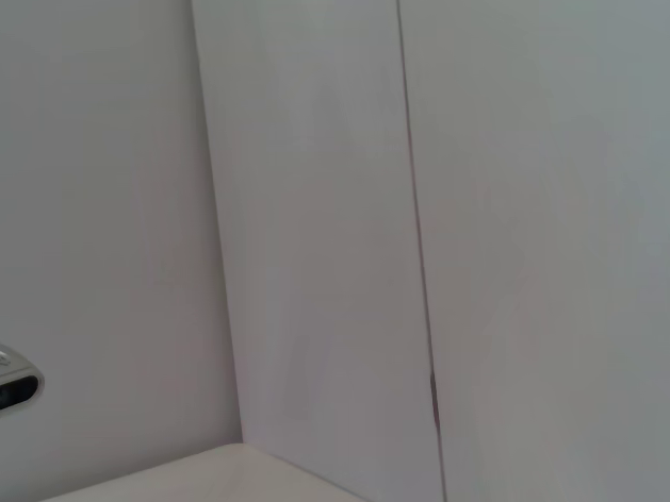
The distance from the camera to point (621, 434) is 42 cm.
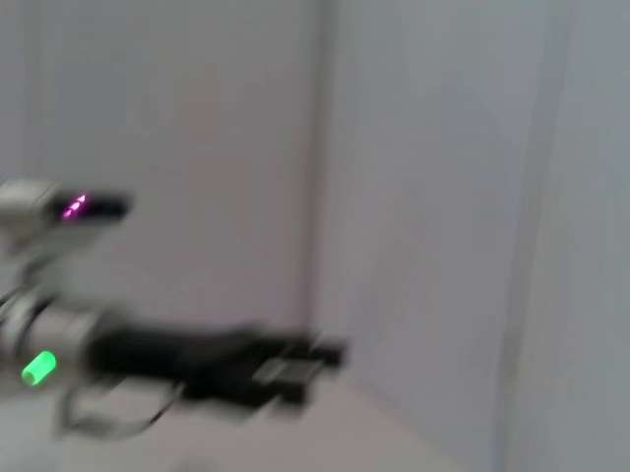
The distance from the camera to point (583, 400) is 52 cm.
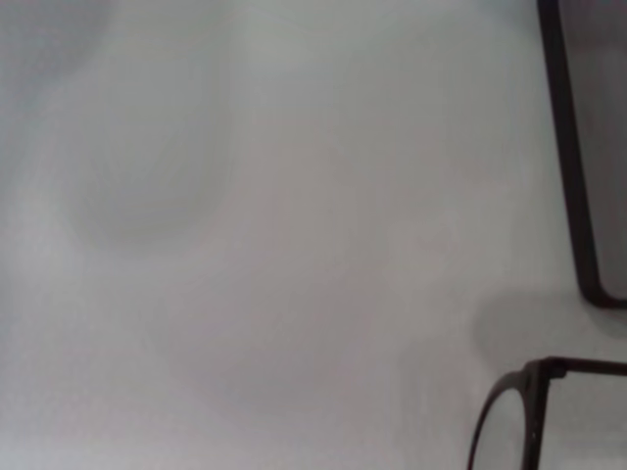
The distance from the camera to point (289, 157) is 24 cm.
